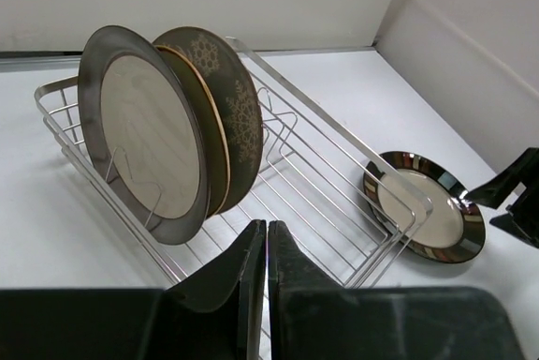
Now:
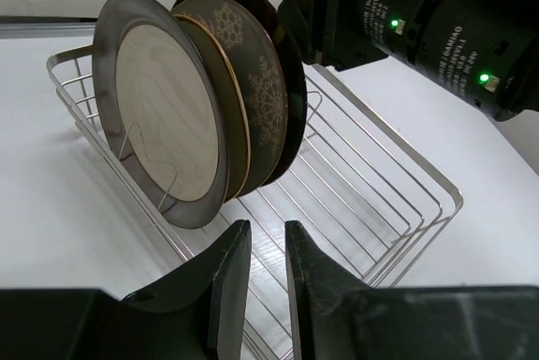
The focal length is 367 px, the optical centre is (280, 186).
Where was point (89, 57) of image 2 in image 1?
[74, 88]
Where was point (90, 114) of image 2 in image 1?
[76, 141]
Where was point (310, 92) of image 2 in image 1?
[285, 113]
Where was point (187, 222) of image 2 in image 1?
[172, 239]
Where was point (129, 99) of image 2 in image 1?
[114, 125]
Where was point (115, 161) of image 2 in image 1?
[103, 184]
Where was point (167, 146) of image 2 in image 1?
[152, 167]
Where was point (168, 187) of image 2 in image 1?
[153, 206]
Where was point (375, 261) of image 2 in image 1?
[355, 269]
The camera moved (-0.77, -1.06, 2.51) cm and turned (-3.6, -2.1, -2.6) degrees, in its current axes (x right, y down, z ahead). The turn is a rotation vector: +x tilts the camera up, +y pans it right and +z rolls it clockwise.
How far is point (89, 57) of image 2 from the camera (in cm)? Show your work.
In image 1: (74, 88)
Lens distortion: small
Without the rotation = (74, 88) rotated by (3.6, 2.1, 2.6) degrees = (93, 56)
Disparity in x = 93 − 89 = 4 px, too small to triangulate
Depth ≈ 52.9 cm
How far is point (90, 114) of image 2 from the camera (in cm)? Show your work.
In image 1: (76, 141)
Lens distortion: small
Without the rotation = (76, 141) rotated by (3.6, 2.1, 2.6) degrees = (94, 110)
Disparity in x = 94 − 90 = 4 px, too small to triangulate
Depth ≈ 47.0 cm
